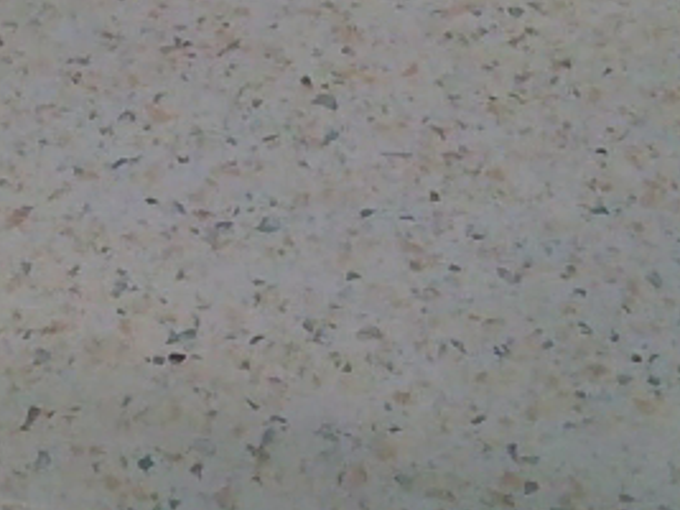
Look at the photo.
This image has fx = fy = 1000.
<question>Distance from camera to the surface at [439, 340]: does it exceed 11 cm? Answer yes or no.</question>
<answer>yes</answer>
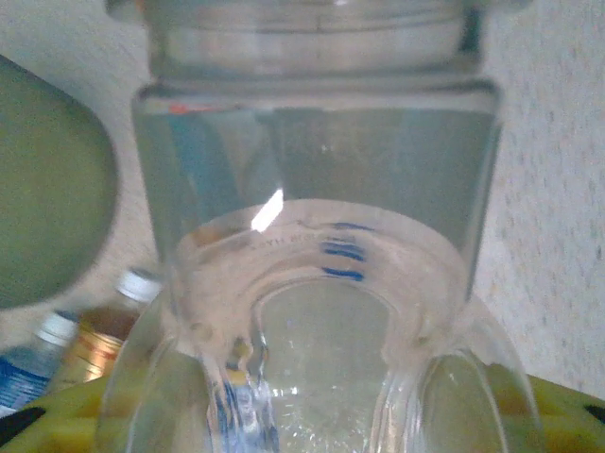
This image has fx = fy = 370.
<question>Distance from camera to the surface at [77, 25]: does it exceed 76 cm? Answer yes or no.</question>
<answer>no</answer>
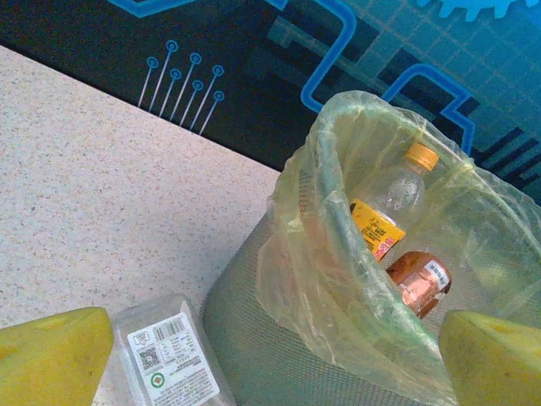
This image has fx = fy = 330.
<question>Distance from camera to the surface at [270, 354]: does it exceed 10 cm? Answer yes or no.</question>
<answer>yes</answer>
